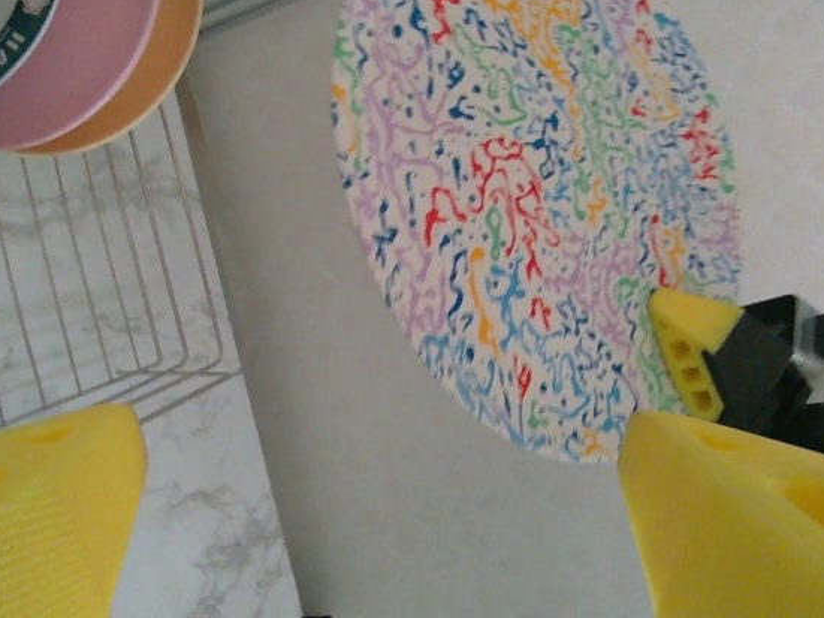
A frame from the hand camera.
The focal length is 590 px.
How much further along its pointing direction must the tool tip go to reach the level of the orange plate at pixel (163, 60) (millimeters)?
274 mm
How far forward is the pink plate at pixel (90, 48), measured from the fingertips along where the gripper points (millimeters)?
239 mm
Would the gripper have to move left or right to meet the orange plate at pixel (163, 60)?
left
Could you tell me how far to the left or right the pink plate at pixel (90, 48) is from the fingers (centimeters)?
15 cm to the left
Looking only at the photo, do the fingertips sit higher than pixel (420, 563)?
yes
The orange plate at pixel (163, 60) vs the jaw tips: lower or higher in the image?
higher
